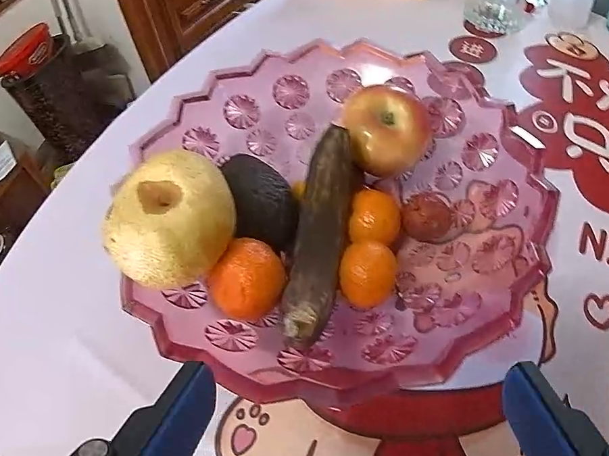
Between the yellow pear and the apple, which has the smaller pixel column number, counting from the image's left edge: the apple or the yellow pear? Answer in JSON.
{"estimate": "the yellow pear"}
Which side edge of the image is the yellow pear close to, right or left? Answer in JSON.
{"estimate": "left"}
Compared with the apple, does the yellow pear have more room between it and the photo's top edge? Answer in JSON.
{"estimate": "yes"}
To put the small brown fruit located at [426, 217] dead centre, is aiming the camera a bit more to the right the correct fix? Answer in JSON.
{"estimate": "yes"}
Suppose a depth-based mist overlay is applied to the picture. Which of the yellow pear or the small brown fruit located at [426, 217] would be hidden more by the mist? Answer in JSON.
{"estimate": "the small brown fruit"}
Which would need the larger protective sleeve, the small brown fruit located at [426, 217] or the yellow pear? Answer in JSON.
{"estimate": "the yellow pear"}
